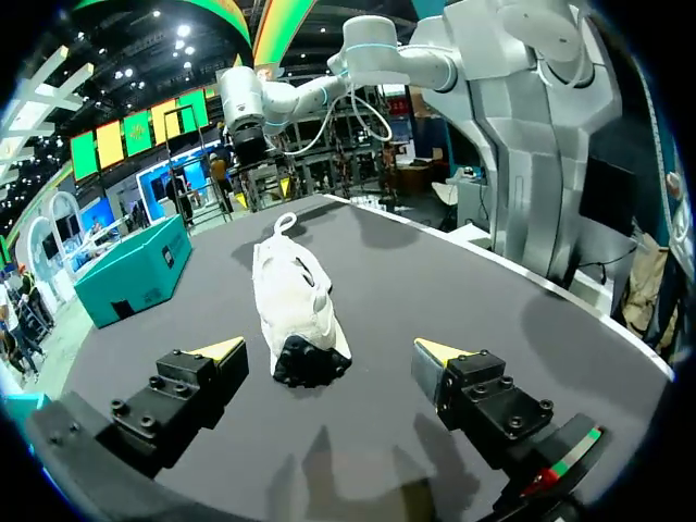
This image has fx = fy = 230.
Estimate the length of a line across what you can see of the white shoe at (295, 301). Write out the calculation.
Real size ≈ 6.6 cm
Edge pixels: (258, 312), (328, 293)
Size in pixels = √((328 − 258)² + (312 − 293)²) = 73 px
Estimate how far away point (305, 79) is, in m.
1.937
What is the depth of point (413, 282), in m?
0.351
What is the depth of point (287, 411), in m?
0.191
